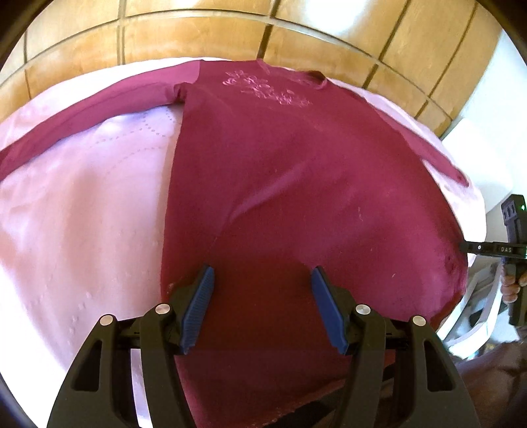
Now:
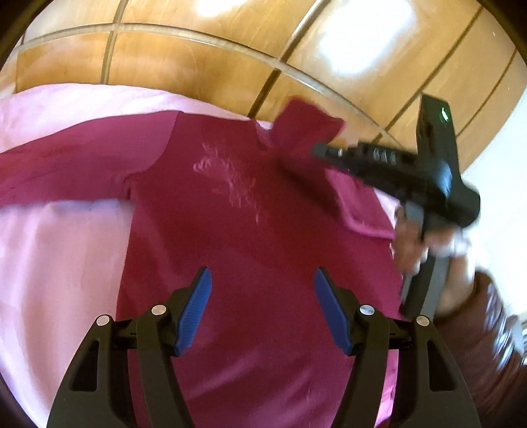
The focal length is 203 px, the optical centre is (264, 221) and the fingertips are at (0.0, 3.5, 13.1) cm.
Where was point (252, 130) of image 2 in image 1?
[262, 65]
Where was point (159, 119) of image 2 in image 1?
[185, 65]
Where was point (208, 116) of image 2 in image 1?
[225, 60]
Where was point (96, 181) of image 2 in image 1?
[147, 96]
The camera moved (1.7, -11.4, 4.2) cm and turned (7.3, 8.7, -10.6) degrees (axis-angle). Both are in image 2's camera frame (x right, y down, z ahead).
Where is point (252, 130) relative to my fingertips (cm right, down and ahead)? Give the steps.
In image 1: (262, 65)
Lens distortion: too large to triangulate
Depth by eye ≈ 28.7 cm
Right of the camera ≈ -1.9 cm
Down from the camera ≈ -14.0 cm
From the fingertips = (right, down, depth) - fingertips = (-1.9, -14.0, 28.7) - (0.0, 3.5, 13.1) = (-1.9, -17.5, 15.6) cm
Would the fingertips close on that exact spot? no
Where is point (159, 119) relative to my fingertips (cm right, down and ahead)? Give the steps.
In image 1: (185, 65)
Lens distortion: too large to triangulate
Depth by eye ≈ 21.1 cm
Right of the camera ≈ -13.4 cm
Down from the camera ≈ -13.1 cm
From the fingertips = (right, down, depth) - fingertips = (-13.4, -13.1, 21.1) - (0.0, 3.5, 13.1) = (-13.4, -16.6, 8.0) cm
Would the fingertips close on that exact spot? no
